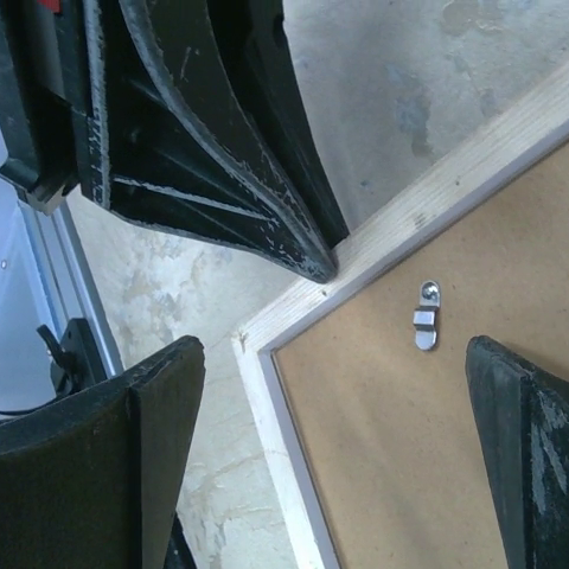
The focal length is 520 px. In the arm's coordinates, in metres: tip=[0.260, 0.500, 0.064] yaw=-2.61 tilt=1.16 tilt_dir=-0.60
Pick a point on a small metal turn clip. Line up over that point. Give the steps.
Small metal turn clip: at (426, 318)
Spot straight below the gripper: (412, 344)
Error right in the image ≈ 0.009 m
Error up in the image ≈ 0.009 m
Image right, in the arm's axes = (cos(yaw), sin(yaw)) = (cos(-2.61), sin(-2.61)) = (-0.862, -0.507)
Image up, in the arm's axes = (-sin(yaw), cos(yaw)) = (0.507, -0.862)
Move = error right * image right + error up * image up = 0.009 * (-0.862, -0.507) + 0.009 * (0.507, -0.862) = (-0.003, -0.012) m
New position = tip + move = (0.260, 0.500) + (-0.003, -0.012) = (0.257, 0.488) m
Distance to move = sqrt((-0.003)^2 + (-0.012)^2) = 0.012 m
Lined up already (within 0.02 m)? 0.012 < 0.02, so yes
